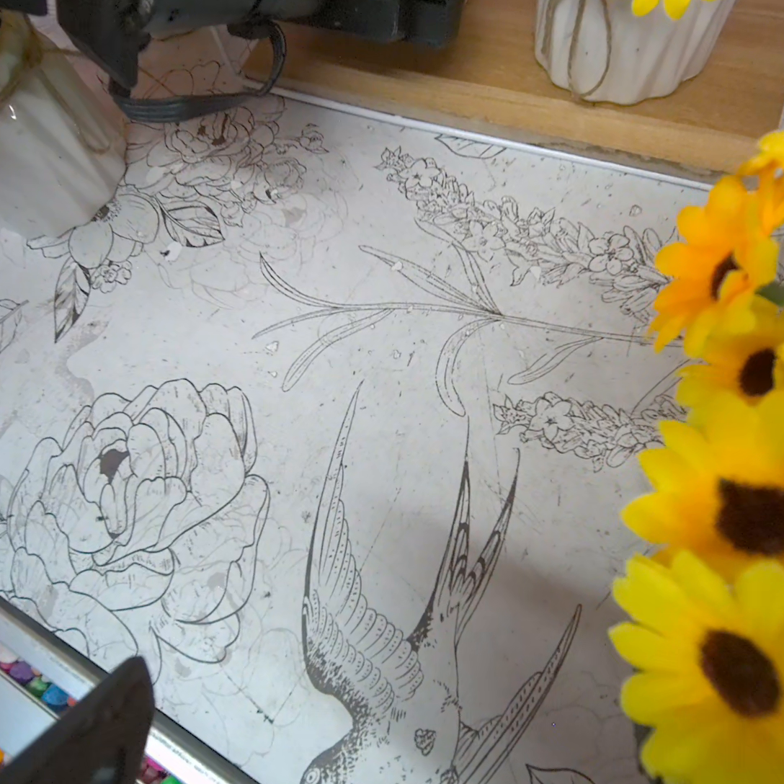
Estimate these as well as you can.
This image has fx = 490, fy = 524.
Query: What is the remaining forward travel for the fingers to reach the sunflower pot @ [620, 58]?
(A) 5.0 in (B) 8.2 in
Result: (B)
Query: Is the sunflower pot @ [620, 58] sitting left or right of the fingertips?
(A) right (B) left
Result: (A)
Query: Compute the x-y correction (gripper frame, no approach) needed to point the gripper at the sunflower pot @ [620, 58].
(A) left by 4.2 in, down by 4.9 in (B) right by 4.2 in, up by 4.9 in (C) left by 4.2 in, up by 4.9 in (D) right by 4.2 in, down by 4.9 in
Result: (B)
